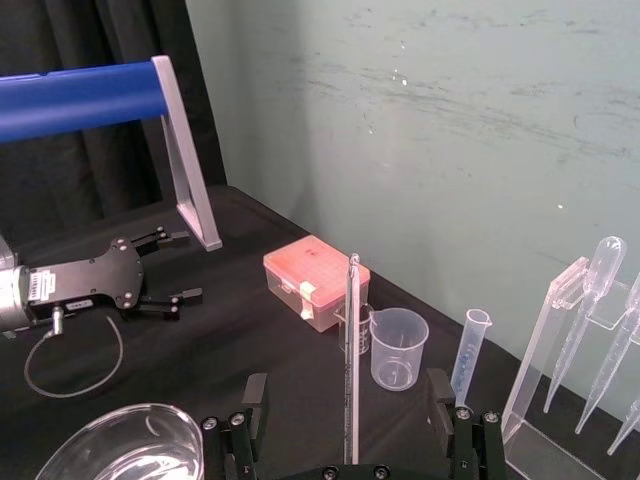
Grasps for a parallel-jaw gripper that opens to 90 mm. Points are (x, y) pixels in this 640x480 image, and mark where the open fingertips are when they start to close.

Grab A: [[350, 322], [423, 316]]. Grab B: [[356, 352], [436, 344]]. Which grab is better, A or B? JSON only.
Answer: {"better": "B", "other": "slips"}

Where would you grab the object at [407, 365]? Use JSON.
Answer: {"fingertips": [[357, 342], [436, 353]]}

